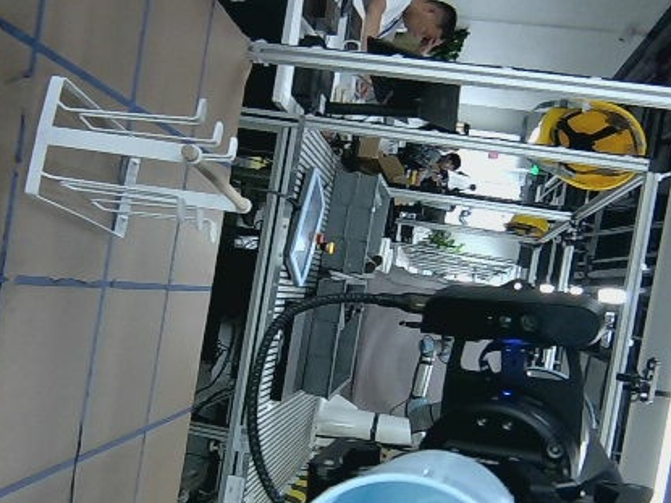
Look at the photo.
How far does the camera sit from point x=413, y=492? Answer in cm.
about 24.4 centimetres
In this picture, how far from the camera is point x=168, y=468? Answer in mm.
about 1357 millimetres
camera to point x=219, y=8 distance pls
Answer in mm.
about 1271 millimetres
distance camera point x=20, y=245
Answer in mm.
about 785 millimetres
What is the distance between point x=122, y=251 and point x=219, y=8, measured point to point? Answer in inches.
about 19.0 inches
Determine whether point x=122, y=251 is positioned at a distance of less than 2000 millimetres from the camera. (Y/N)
Y
